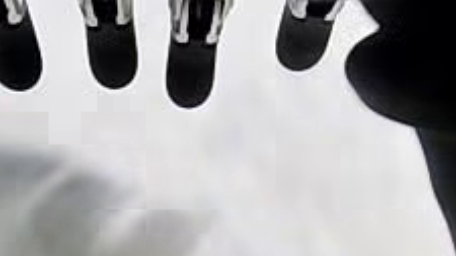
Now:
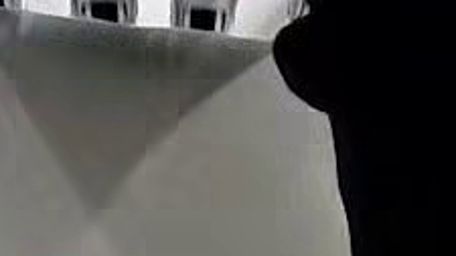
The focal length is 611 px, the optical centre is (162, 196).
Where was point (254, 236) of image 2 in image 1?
out of view
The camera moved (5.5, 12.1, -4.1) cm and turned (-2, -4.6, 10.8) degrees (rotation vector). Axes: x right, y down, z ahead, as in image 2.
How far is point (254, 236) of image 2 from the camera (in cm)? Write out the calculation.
Match in image 1: out of view, so can't triangulate
Depth: about 14.6 cm
